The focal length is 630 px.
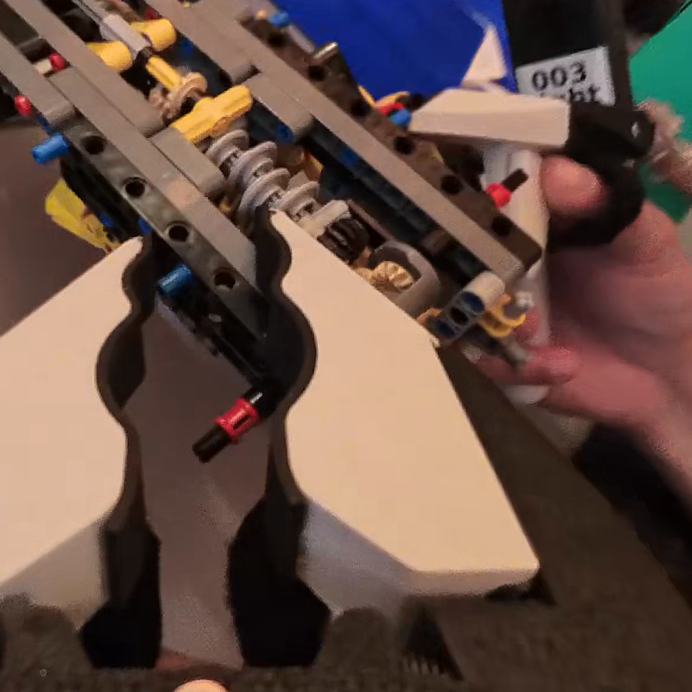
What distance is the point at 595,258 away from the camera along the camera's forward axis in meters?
0.273

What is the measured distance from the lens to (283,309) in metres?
0.105

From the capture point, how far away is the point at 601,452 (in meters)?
0.371

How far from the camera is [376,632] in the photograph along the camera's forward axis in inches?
2.51

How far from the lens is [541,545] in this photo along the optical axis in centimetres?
7.6

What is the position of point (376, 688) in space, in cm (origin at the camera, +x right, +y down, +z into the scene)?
(0.1, 2.8, 5.7)

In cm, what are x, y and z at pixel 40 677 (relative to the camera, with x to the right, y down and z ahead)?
(-2.6, 2.7, 5.1)

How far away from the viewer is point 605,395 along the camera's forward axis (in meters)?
0.302

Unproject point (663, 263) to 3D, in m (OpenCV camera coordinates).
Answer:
(0.116, -0.035, 0.270)

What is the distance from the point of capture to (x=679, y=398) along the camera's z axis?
308 millimetres

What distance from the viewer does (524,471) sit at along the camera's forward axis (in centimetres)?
8.4

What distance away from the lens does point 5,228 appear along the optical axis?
220mm
